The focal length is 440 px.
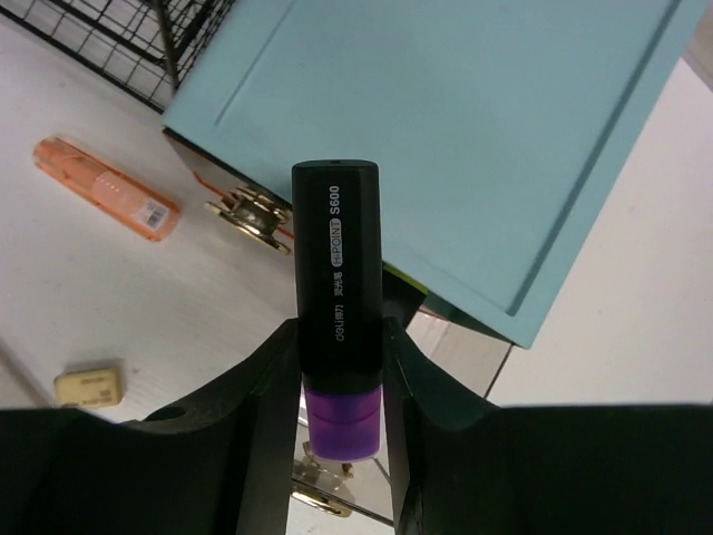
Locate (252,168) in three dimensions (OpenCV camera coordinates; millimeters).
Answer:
(-36, -35, 149)

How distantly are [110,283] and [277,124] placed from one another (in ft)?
0.601

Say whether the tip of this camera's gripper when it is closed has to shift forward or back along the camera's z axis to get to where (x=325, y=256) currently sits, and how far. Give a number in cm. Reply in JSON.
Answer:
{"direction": "back", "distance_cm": 2.3}

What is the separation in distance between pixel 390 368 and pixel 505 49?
143mm

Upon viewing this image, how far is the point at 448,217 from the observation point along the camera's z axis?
17.2cm

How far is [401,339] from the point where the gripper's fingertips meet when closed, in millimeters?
34

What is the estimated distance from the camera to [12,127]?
0.254 m

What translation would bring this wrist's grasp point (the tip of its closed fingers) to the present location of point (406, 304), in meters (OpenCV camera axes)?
(0.028, -0.003, 0.068)

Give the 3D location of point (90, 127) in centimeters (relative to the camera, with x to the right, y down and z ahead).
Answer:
(-16.3, -8.7, 26.4)

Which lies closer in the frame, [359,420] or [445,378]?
[445,378]

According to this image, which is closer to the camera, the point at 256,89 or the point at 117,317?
the point at 256,89

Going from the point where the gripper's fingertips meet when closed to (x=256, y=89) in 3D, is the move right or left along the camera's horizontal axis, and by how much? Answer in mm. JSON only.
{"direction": "left", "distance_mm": 30}

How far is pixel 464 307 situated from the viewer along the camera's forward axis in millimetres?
173

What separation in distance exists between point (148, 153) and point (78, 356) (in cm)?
13.3

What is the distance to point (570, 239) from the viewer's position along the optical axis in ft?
0.602

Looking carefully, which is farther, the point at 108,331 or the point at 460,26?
the point at 108,331

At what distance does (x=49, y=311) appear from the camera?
10.36 inches

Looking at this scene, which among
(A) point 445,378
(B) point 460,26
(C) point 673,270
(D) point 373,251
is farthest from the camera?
(C) point 673,270

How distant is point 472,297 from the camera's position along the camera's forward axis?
174 mm

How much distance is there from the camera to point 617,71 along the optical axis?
189 millimetres

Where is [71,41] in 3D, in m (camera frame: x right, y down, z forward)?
(-0.171, -0.136, 0.259)

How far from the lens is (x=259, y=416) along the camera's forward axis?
7.4 cm

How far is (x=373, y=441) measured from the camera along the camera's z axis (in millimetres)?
156

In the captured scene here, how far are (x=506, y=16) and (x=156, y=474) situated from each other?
0.196 m

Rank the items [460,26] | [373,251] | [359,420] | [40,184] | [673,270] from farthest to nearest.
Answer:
[673,270], [40,184], [460,26], [359,420], [373,251]

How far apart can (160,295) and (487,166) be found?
0.214m
